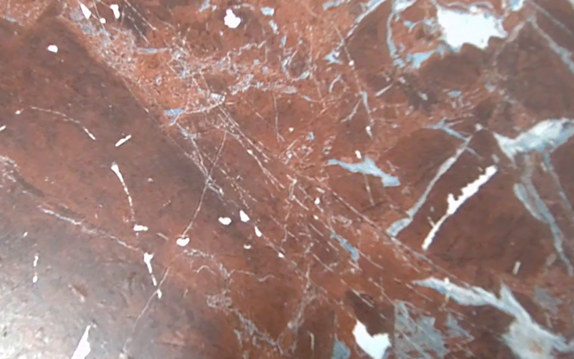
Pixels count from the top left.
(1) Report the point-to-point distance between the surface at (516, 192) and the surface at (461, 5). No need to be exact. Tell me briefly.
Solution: Just about 60 mm.
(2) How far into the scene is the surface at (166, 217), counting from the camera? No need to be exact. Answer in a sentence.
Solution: The surface at (166, 217) sits about 145 mm away.
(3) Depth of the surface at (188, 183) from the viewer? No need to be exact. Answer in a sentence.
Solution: The surface at (188, 183) sits about 147 mm away.
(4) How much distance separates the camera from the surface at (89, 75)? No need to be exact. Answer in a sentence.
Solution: Its depth is about 152 mm.
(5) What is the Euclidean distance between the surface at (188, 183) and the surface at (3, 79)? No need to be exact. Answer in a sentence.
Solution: It comes to 77 mm.
